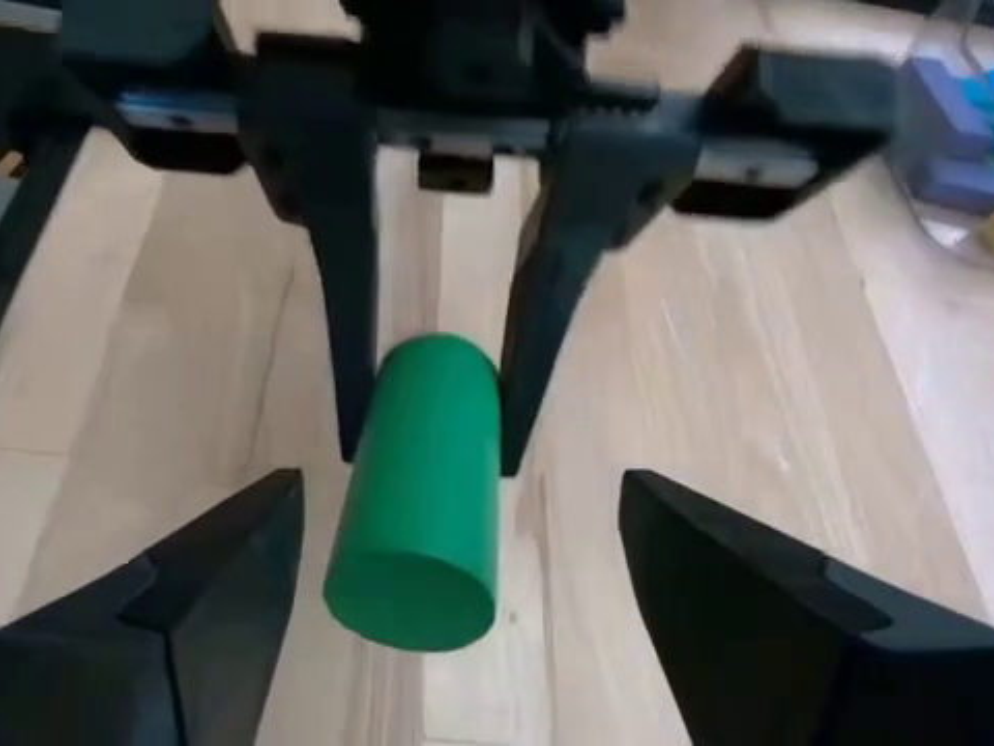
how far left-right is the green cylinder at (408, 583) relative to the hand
left: 0.4 inches
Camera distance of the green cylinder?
~4.3 inches
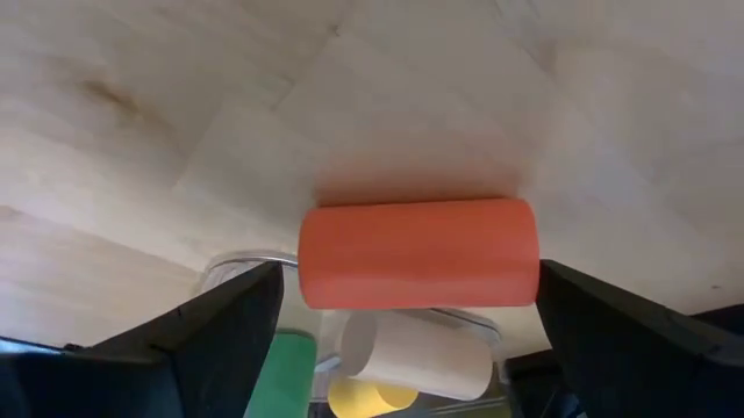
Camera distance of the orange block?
~3.7 inches
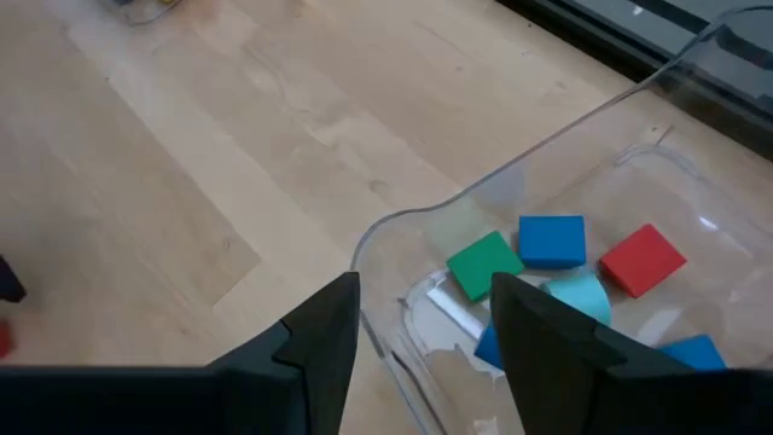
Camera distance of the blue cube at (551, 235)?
~9.5 inches
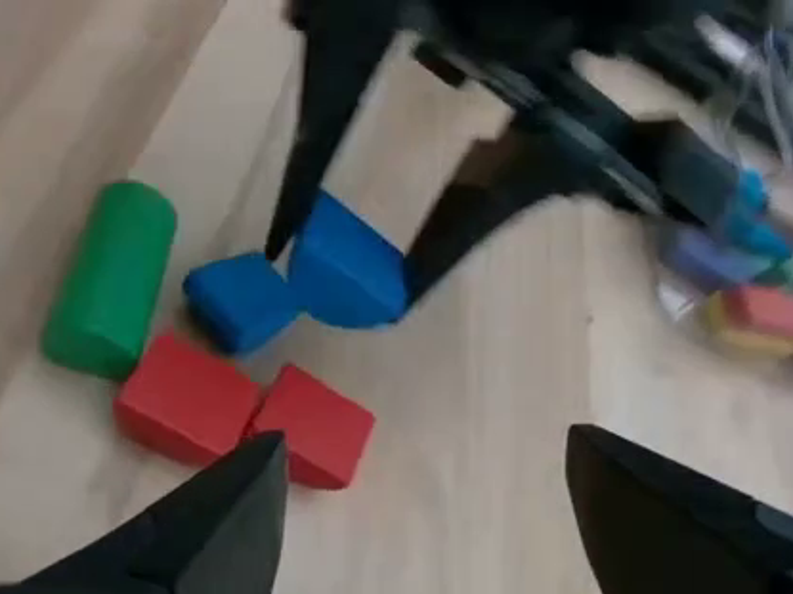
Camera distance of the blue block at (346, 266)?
~7.0 inches
